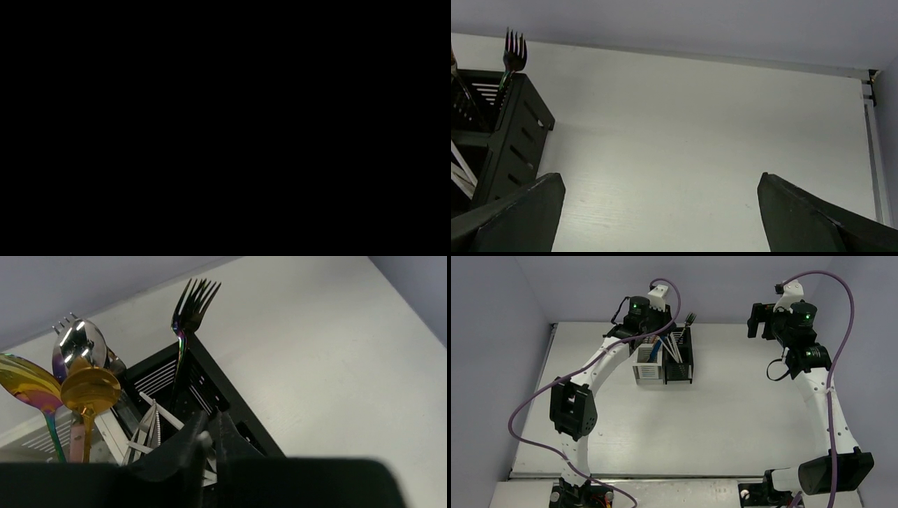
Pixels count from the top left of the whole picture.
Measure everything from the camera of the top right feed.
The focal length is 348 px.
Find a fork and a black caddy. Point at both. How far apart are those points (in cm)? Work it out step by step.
Fork: at (513, 46), depth ~ 40.0 cm
Black caddy: at (513, 143), depth ~ 41.7 cm
Difference across the image ~ 11.3 cm
Depth difference = 41.7 - 40.0 = 1.7 cm
Total distance = sqrt(difference across the image**2 + depth difference**2) = sqrt(11.3**2 + 1.7**2) = 11.4 cm
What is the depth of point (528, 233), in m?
0.112
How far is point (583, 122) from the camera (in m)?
0.549
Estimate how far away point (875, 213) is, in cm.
48.0
